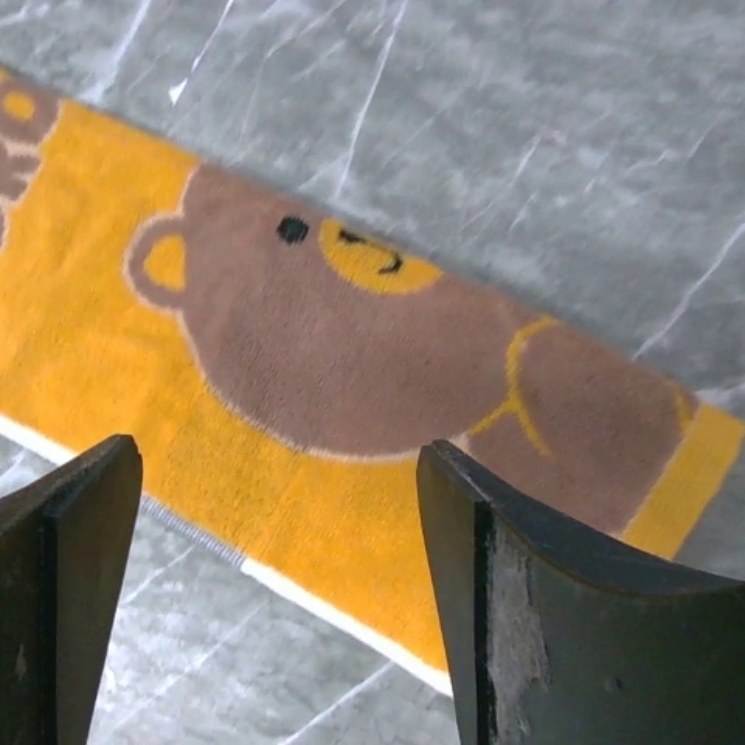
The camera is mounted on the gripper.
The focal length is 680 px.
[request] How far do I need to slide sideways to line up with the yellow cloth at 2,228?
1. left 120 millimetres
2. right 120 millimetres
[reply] 1
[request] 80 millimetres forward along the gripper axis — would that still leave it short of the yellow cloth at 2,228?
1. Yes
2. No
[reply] 1
